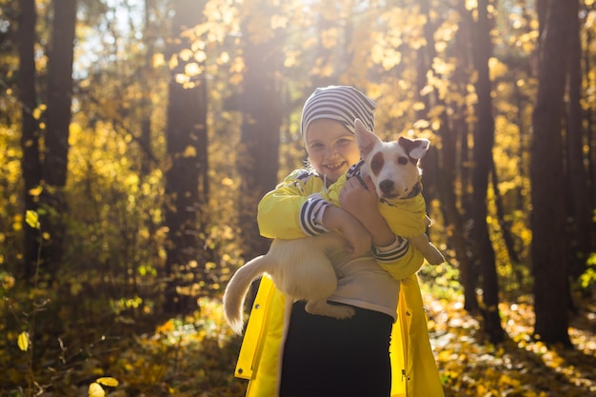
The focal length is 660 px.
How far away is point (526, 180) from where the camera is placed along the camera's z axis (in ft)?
88.9

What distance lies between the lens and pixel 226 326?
29.8 ft

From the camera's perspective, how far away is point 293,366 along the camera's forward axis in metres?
2.53

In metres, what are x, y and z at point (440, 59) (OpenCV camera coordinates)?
(2.28, -2.23, 10.50)

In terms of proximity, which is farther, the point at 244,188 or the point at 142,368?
the point at 244,188

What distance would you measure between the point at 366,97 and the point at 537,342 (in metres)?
6.89

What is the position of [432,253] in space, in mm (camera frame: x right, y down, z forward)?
(559, 229, 2723)

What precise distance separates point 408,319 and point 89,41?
23.7 metres

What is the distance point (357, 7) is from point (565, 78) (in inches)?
136

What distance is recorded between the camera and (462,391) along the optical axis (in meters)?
6.19

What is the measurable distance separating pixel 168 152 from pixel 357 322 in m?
7.82

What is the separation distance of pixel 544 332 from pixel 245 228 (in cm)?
419

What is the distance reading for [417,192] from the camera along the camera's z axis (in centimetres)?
256

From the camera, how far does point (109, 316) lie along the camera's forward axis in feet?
27.2

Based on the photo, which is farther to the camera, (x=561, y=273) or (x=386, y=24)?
(x=386, y=24)

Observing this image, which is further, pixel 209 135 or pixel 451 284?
pixel 209 135

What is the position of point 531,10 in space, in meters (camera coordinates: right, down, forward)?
(6.28, -5.04, 17.61)

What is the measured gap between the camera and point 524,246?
17.3m

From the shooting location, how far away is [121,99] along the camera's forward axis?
43.0 feet

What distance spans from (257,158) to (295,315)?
7.18m

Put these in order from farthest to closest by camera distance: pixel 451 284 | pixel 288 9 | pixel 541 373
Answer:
1. pixel 451 284
2. pixel 288 9
3. pixel 541 373

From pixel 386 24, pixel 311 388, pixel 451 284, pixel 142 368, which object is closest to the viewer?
pixel 311 388

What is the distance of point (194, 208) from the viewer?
28.6 feet
